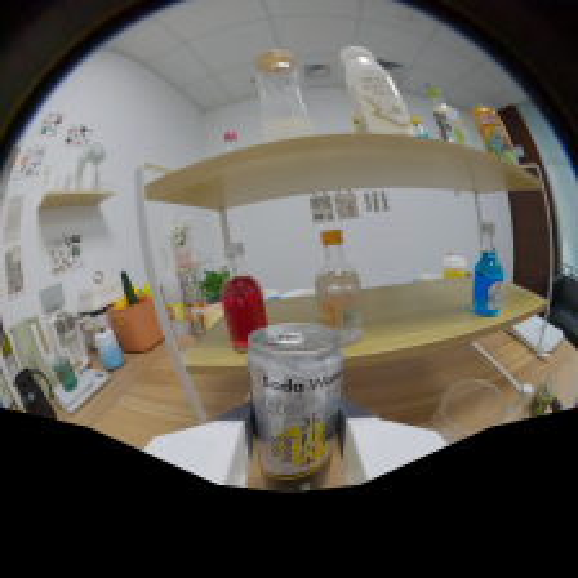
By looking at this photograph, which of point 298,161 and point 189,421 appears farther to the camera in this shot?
point 189,421

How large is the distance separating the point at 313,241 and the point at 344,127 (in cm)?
116.4

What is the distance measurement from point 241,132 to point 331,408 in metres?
2.333

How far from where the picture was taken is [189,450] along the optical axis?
6.4 cm

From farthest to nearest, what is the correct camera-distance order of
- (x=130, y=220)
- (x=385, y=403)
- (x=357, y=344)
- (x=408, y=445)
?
(x=130, y=220) → (x=385, y=403) → (x=357, y=344) → (x=408, y=445)

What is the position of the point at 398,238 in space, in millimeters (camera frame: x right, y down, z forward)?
(998, -474, 1850)

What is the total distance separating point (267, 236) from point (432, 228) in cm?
158.0

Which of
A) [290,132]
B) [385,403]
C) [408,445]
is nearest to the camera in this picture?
[408,445]

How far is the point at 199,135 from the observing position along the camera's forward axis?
1.687 m

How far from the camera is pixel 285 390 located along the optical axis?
0.094m

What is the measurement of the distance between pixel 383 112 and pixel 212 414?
17.93 inches

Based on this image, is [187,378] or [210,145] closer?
[187,378]

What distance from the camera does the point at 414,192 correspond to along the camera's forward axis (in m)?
1.719

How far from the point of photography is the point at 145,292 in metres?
0.594

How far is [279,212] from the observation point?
190.7 centimetres

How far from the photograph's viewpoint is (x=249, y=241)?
200.3cm

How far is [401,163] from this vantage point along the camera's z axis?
0.174 metres

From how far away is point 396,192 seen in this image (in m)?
1.744

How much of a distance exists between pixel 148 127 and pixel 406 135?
1.604 metres

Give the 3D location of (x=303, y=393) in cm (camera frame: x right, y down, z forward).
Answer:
(0.6, 4.6, 9.4)

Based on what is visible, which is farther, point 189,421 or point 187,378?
point 189,421

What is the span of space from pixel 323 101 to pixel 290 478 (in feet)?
8.131

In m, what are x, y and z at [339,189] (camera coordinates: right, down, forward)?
(0.074, -0.149, 0.304)
